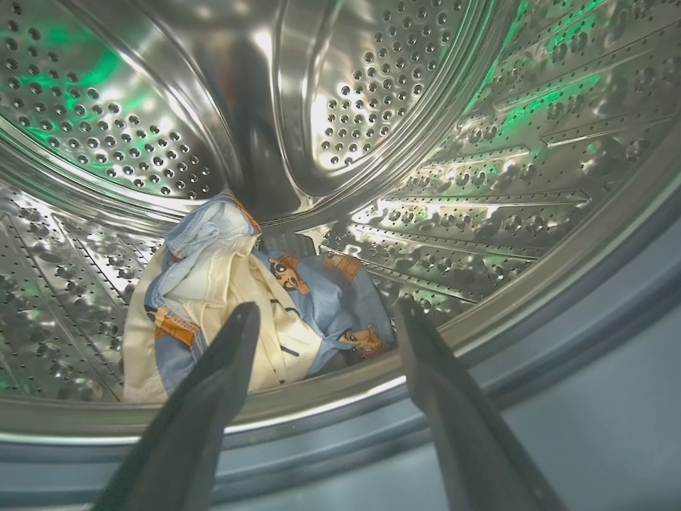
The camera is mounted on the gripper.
- How far is the point at 664,288 from me, looking through this camera?
Options: 24.5 cm | 11.8 cm
- 11.8 cm
- For this image, determine the depth of the point at 316,289.
Options: 11.3 cm | 25.5 cm | 17.0 cm
- 25.5 cm
- please estimate depth for the point at 308,127
Options: 35.1 cm | 17.2 cm
- 35.1 cm
- Figure out whether the point at 342,126 or the point at 494,302 is nearer the camera.
Options: the point at 494,302 | the point at 342,126
- the point at 494,302
- From the camera, how far is the point at 472,56?
Options: 14.7 cm | 31.9 cm | 6.8 cm | 69.4 cm
- 31.9 cm
- Tell me if the point at 551,217 is nearer to the camera than 46 cm.
Options: Yes | No
- Yes
